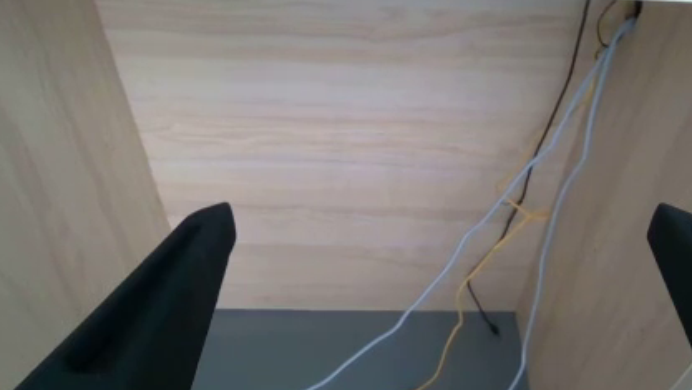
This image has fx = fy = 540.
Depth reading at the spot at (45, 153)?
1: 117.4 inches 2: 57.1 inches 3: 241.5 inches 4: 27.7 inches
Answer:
4
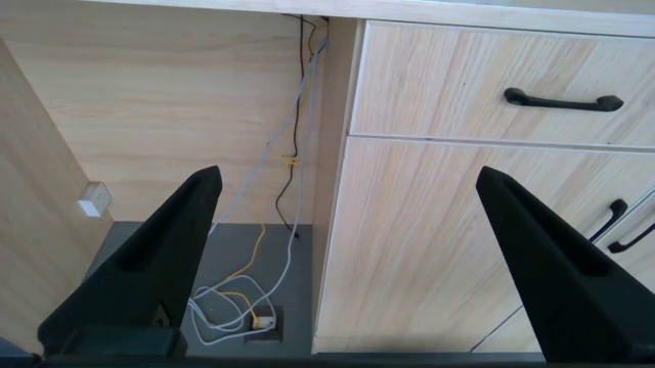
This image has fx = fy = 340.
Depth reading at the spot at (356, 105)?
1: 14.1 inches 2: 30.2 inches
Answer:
1
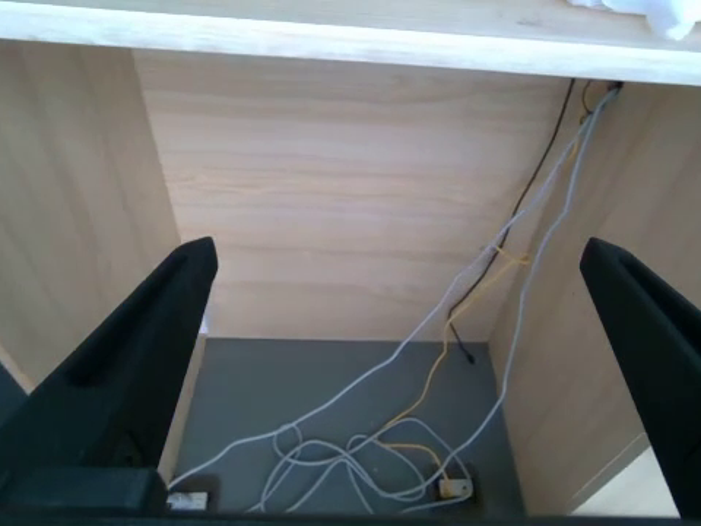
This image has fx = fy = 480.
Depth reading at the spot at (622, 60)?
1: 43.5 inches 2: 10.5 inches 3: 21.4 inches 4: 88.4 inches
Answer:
2
